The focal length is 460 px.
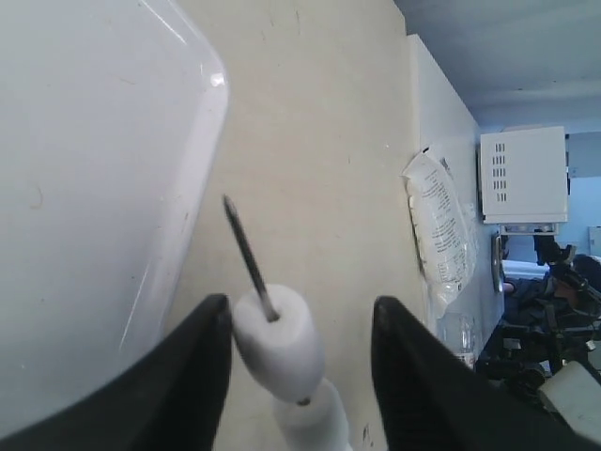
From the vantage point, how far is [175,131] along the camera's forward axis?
0.990 ft

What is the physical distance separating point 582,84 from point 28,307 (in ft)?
5.671

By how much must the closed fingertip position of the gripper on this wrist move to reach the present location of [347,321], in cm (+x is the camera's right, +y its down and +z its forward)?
(5.4, 10.4, 41.3)

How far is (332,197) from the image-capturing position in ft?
1.716

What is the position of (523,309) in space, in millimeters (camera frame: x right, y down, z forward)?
(894, 421, 1859)

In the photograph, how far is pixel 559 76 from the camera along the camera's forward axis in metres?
1.454

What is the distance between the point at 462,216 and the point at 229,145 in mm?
633

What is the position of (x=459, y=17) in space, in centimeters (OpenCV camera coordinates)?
(37.4, -43.4, 108.6)

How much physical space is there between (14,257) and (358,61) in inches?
20.73

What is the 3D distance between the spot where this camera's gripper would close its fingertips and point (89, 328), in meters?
0.162

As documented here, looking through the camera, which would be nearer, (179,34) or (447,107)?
(179,34)

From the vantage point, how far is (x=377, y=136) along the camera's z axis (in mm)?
684

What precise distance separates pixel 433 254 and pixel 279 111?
48.4cm

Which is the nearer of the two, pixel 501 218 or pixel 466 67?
pixel 466 67

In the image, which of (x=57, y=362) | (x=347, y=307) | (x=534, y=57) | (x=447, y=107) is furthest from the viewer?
(x=534, y=57)

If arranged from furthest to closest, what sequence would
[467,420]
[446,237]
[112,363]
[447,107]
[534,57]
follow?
[534,57] → [447,107] → [446,237] → [112,363] → [467,420]

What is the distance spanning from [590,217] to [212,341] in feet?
19.590

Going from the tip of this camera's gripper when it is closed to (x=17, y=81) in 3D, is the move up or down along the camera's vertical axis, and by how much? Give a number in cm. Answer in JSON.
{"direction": "up", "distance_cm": 8.8}

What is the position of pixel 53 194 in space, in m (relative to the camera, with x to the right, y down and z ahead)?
(-0.118, -0.005, 0.225)

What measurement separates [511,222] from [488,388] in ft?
5.060

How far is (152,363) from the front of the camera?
0.083 m

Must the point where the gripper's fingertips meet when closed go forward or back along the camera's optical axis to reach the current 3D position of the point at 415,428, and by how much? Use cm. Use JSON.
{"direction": "back", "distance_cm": 3.7}

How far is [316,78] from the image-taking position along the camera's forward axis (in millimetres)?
511

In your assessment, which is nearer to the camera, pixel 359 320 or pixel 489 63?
pixel 359 320

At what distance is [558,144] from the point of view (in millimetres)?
1411

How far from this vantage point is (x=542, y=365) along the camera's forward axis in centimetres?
140.9

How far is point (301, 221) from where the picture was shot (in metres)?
0.453
